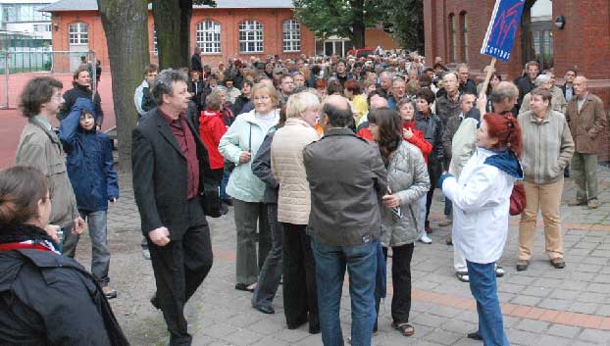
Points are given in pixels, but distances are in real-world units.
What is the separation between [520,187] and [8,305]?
402cm

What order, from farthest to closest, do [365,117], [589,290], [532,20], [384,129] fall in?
[532,20] → [365,117] → [589,290] → [384,129]

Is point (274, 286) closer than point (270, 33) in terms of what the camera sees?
Yes

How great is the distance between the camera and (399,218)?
5.95m

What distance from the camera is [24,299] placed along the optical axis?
2711mm

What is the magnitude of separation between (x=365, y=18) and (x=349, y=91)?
1711 inches

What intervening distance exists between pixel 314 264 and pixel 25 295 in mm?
3450

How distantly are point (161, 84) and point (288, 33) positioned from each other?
215 feet

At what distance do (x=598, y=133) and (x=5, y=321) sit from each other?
937 centimetres

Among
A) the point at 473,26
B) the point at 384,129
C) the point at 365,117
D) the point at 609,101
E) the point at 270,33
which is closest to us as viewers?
the point at 384,129

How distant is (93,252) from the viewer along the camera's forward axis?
6996mm

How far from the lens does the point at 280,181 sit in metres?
6.10

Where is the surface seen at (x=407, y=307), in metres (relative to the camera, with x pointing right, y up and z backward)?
(0.81, -1.06, -6.06)

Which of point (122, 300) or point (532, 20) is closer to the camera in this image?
point (122, 300)

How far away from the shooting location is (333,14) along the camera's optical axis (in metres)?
54.8

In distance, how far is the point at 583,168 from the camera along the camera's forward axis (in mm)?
10992

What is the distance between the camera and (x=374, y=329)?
19.9ft

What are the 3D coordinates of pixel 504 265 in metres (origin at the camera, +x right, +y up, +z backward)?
(2.07, -0.96, -7.97)

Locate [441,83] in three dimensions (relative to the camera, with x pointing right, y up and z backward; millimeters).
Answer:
(1945, 1269, -10906)

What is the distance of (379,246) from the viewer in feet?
19.0

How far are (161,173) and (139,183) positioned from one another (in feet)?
0.54

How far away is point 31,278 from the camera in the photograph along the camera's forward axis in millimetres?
2754
